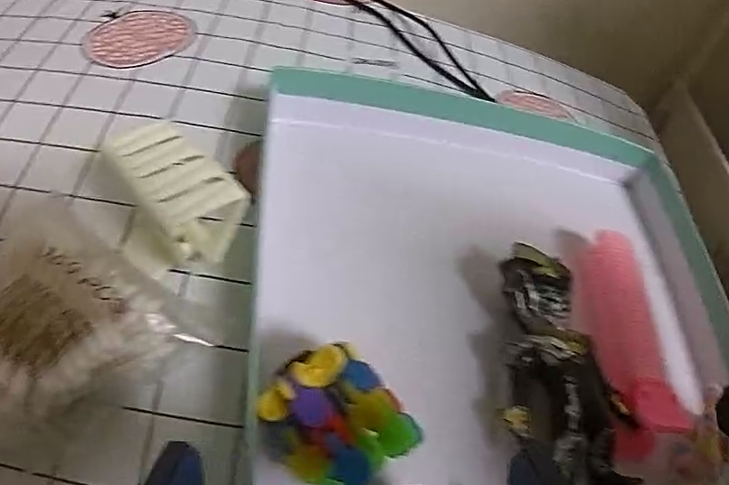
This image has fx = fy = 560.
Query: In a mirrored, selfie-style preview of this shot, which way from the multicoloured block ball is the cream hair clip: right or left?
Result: Right.
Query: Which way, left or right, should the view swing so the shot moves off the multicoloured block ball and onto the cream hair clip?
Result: Left.
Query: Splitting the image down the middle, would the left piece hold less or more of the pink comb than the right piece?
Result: Less.
